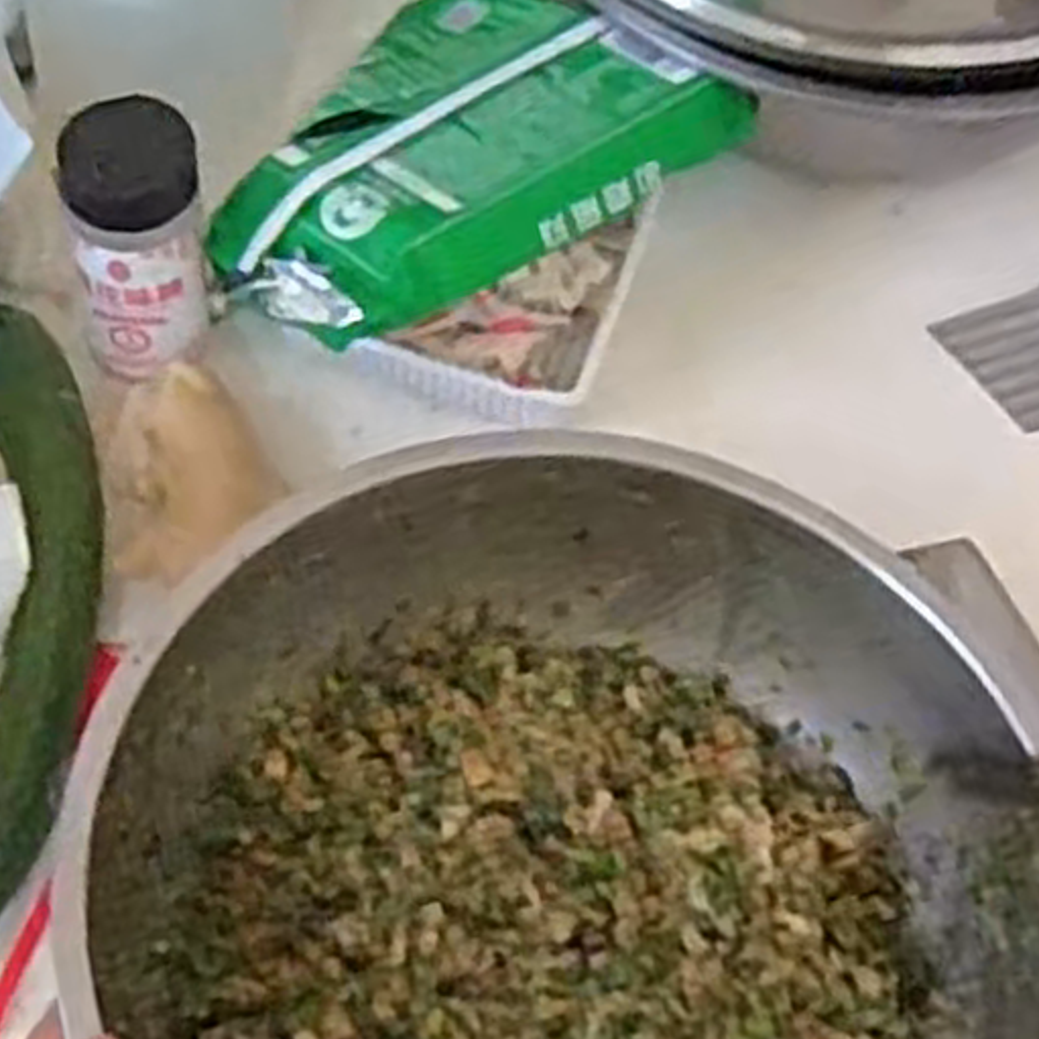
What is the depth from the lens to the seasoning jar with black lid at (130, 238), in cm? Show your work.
Edges: (103, 99), (158, 375)
Real span across the view ≈ 11.9 cm
Span in pixels = √((158 - 103)² + (375 - 99)²) = 281 px
Focal length ≈ 1540 px
Distance from the camera = focal length × real span / span in pixels = 1540 × 11.9 / 281 = 65.2 cm
